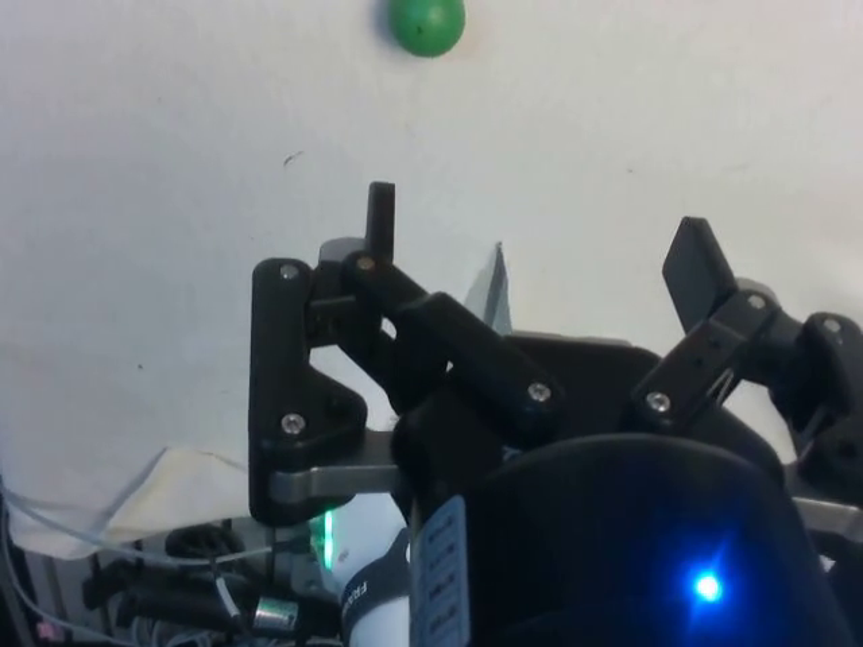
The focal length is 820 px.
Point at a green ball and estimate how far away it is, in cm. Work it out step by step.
Position in the image: (426, 23)
Opposite edges: (387, 28), (464, 28)
Size in pixels = 464 - 387 = 77 px
Actual size ≈ 4.3 cm
Depth = focal length · actual size / size in pixels = 820 · 4.3 / 77 = 45.8 cm
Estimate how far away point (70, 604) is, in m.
0.803
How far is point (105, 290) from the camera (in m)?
0.585
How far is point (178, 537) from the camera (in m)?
0.751
